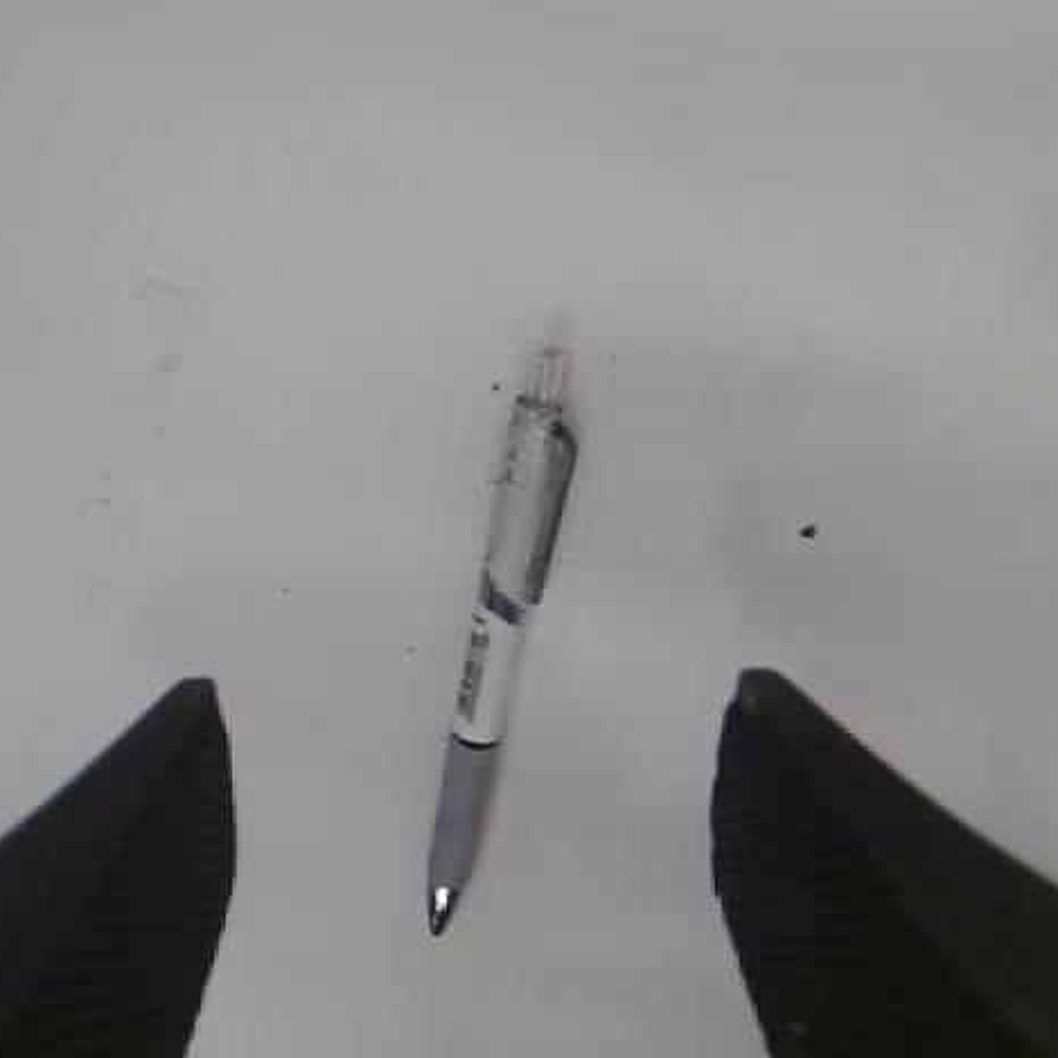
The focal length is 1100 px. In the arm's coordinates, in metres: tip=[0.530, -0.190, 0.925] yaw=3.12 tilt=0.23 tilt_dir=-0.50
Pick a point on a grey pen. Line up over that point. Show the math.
Grey pen: pixel (540, 465)
Spot straight below the gripper: (579, 396)
Gap right in the image ≈ -0.008 m
Gap up in the image ≈ -0.013 m
Image right, in the arm's axes = (cos(yaw), sin(yaw)) = (cos(3.12), sin(3.12)) = (-1.000, 0.022)
Image up, in the arm's axes = (-sin(yaw), cos(yaw)) = (-0.022, -1.000)
Move = gap right × image right + gap up × image up = -0.008 × (-1.000, 0.022) + (-0.013) × (-0.022, -1.000) = (0.008, 0.013) m
New position = tip + move = (0.530, -0.190) + (0.008, 0.013) = (0.538, -0.177) m
Length of the move = √(0.008² + 0.013²) = 0.015 m
Already lined up (within 0.02 m)? 0.015 < 0.02, so yes
